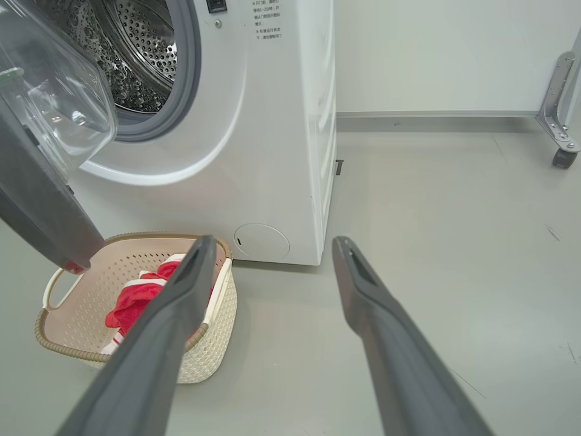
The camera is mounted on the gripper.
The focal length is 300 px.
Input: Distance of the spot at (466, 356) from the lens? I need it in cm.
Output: 45.9
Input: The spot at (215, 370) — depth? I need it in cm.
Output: 44.0
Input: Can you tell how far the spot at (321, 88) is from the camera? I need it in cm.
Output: 46.8
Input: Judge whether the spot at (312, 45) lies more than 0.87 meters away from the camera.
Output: no
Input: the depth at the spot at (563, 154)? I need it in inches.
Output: 29.5
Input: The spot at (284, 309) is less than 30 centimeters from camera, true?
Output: no
